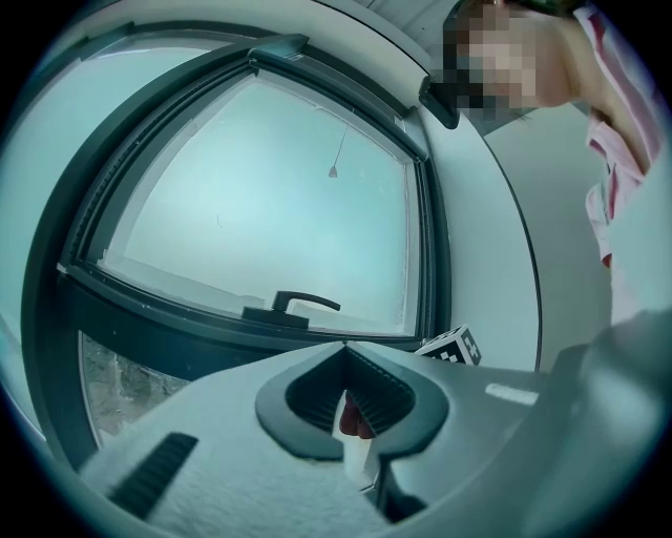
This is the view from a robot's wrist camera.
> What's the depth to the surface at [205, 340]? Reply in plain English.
171 mm, roughly.
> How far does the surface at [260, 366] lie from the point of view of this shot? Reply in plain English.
That's 71 mm.
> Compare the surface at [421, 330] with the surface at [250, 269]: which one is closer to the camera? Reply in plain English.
The surface at [250, 269] is nearer the lens.
